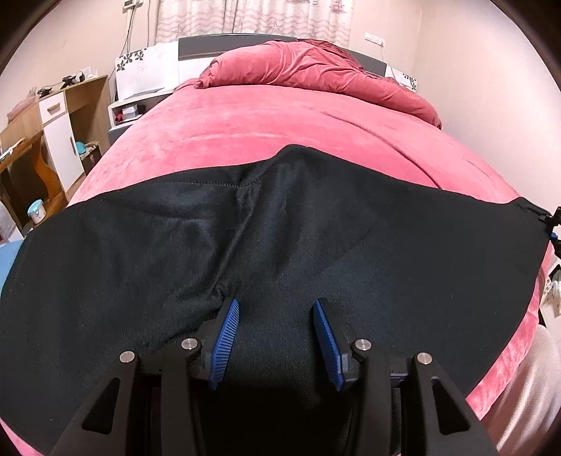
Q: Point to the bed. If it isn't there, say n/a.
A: (267, 133)
